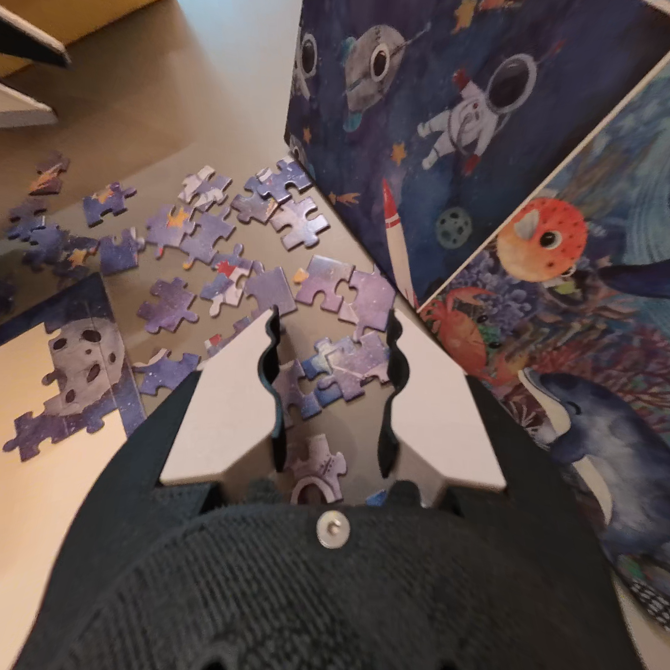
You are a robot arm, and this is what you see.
[request] Find the distance between pixel [50, 469] and the camera.
A. 0.288 meters
B. 0.108 meters
C. 0.177 meters
[reply] C
[request] What is the distance between the camera and pixel [528, 155]?
A. 0.027 meters
B. 0.102 meters
C. 0.052 meters
[reply] B
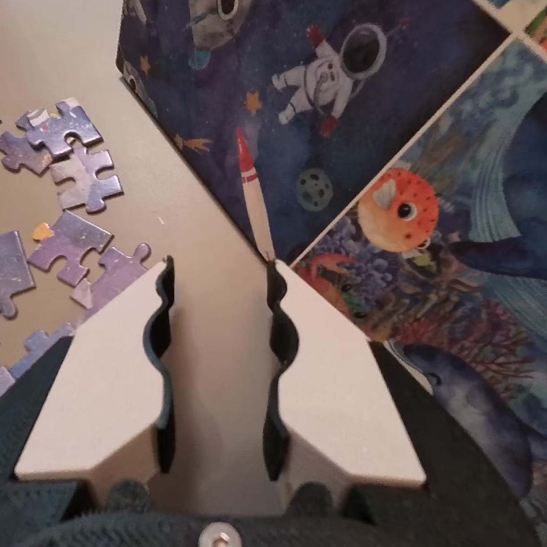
[request] Find the distance between pixel [419, 43] and the camera.
A. 0.053 meters
B. 0.108 meters
[reply] B
[request] What is the distance between the camera and pixel [461, 474]?
A. 0.066 meters
B. 0.046 meters
C. 0.032 meters
D. 0.022 meters
[reply] A
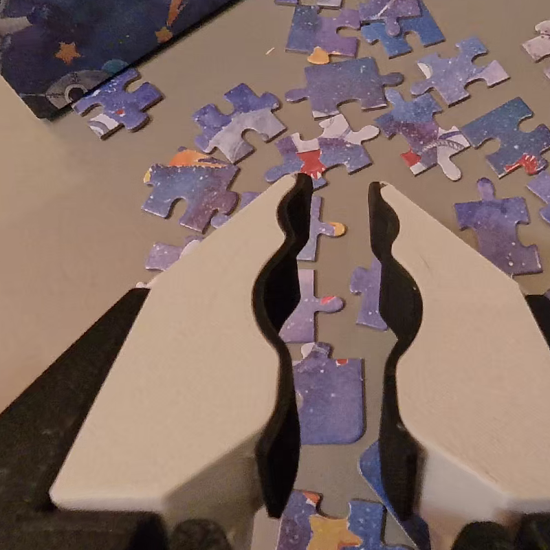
[request] Find the distance between pixel [54, 245] and the camera.
A. 0.556 meters
B. 0.221 meters
C. 0.351 meters
D. 0.880 meters
[reply] B
[request] What is the distance between the camera and pixel [441, 417]?
A. 0.073 meters
B. 0.151 meters
[reply] A
